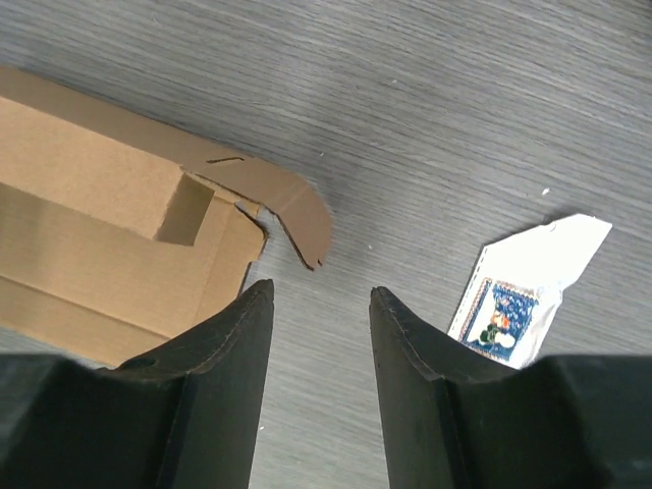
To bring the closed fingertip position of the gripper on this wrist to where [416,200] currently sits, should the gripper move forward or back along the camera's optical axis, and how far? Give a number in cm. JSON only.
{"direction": "forward", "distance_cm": 5.3}

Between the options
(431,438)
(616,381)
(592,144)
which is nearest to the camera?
(616,381)

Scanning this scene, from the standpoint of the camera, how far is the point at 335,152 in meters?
0.199

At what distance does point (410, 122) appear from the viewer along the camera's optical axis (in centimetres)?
19.4

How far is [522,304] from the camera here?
208 millimetres

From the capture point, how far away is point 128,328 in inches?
8.92

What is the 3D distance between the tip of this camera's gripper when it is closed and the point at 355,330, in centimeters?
7.8

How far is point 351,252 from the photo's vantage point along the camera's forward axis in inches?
8.26

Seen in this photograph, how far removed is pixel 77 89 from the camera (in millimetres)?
199

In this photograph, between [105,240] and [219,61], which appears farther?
[105,240]

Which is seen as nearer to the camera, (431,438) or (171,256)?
(431,438)

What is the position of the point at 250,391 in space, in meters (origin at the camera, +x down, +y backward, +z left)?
(0.038, -0.102, 0.020)

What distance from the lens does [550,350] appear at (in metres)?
0.216

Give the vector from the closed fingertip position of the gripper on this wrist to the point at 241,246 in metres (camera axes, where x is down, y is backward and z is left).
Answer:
(-0.017, -0.063, 0.043)

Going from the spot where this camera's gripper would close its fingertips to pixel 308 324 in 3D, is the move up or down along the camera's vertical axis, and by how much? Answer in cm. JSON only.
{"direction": "down", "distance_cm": 2.6}

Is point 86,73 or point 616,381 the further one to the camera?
point 86,73

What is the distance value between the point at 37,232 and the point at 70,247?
2.0cm

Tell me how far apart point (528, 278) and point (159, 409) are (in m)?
0.199

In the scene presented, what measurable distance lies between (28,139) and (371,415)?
207mm

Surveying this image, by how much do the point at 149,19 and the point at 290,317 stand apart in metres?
0.165

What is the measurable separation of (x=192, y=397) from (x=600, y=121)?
215mm

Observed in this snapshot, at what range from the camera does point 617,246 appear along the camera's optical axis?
0.659 feet

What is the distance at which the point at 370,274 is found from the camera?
0.212 metres

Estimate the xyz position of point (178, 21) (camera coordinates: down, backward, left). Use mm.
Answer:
(-107, -190, 71)

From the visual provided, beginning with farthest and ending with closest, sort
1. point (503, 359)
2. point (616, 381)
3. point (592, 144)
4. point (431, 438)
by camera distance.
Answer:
1. point (503, 359)
2. point (592, 144)
3. point (431, 438)
4. point (616, 381)

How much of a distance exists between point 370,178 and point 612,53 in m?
0.124

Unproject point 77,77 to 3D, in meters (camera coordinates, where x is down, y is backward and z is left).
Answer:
(-0.084, -0.199, 0.126)
